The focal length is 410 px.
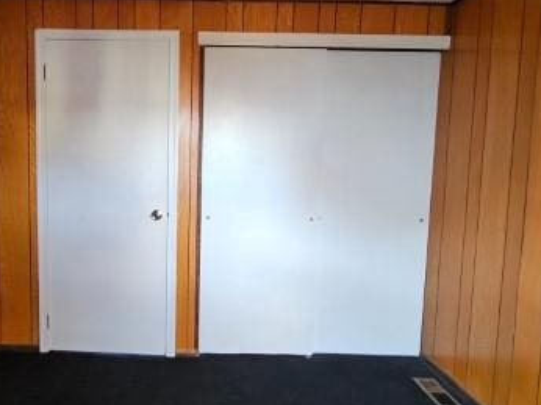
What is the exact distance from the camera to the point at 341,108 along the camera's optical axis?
2.79m

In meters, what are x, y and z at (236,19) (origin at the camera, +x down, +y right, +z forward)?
(-1.18, -0.24, 2.60)

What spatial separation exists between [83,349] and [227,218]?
4.36 ft

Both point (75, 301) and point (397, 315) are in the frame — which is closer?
point (75, 301)

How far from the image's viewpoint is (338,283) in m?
2.91

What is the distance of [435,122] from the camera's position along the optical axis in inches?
115

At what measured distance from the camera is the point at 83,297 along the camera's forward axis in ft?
8.41

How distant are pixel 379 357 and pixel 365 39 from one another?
2106mm

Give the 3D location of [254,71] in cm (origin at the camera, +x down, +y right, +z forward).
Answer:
(-84, -13, 261)

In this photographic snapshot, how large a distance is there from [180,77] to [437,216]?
6.22 ft

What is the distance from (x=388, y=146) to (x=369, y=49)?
2.10ft

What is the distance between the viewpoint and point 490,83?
2.52 metres

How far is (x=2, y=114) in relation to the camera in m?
2.36

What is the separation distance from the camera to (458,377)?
274cm

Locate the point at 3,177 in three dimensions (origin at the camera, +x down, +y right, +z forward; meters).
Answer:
(-0.16, -1.77, 2.41)

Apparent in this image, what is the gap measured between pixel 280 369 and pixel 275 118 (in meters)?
1.62

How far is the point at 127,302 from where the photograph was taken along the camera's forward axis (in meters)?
2.62

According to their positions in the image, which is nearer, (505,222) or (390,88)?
(505,222)

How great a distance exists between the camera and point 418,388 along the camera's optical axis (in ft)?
8.88

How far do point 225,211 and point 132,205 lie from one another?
0.62 metres

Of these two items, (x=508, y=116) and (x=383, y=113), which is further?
(x=383, y=113)
